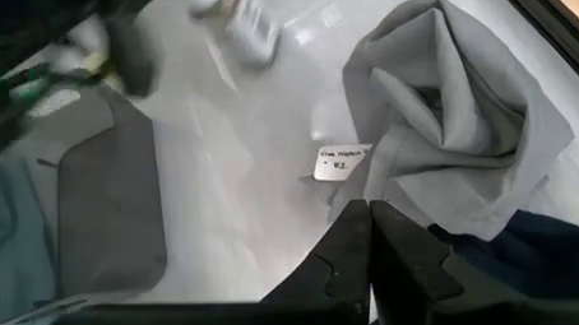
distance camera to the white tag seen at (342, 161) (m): 0.33
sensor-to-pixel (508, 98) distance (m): 0.23
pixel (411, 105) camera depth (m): 0.26
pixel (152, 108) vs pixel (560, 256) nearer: pixel (560, 256)
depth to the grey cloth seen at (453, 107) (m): 0.24
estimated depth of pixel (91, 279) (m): 0.40
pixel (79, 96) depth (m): 0.40
